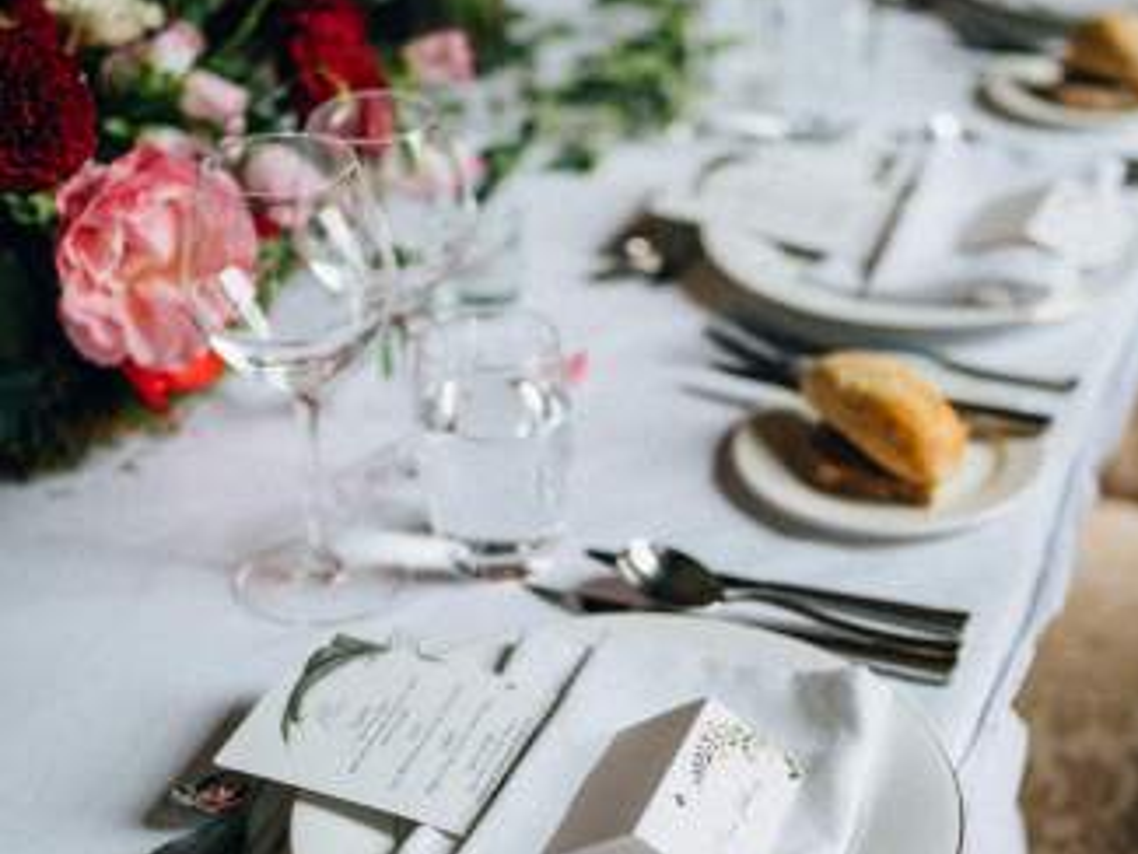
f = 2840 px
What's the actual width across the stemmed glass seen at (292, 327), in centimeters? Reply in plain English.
Something like 8 centimeters.

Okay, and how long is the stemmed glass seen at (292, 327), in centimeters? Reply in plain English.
It comes to about 21 centimeters.

